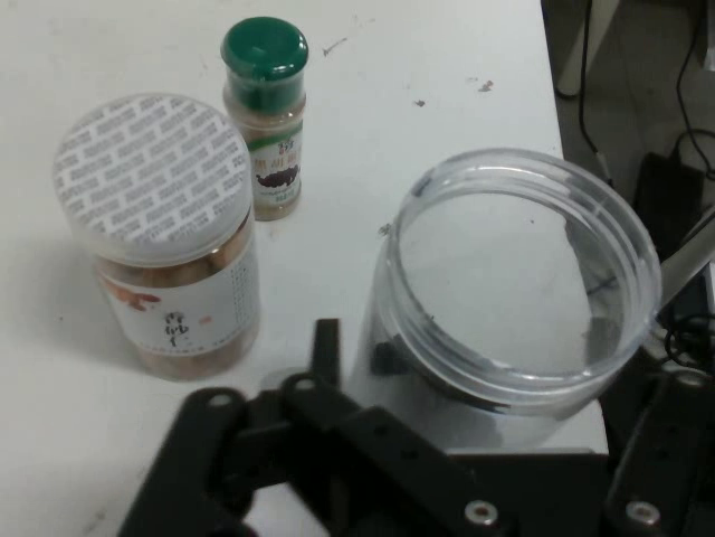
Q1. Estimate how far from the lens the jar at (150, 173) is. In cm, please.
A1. Approximately 22.6 centimetres

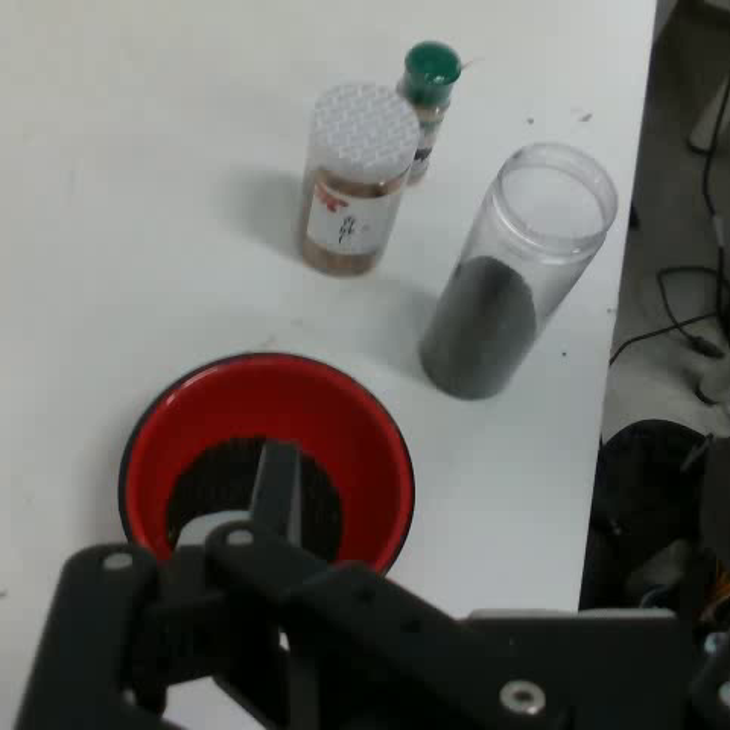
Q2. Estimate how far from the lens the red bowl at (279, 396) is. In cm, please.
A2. Approximately 53.5 centimetres

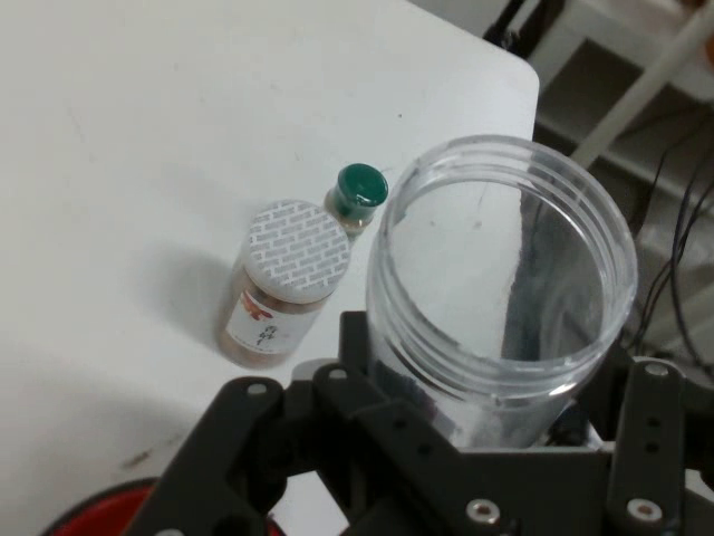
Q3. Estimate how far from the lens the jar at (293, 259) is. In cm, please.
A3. Approximately 39.2 centimetres

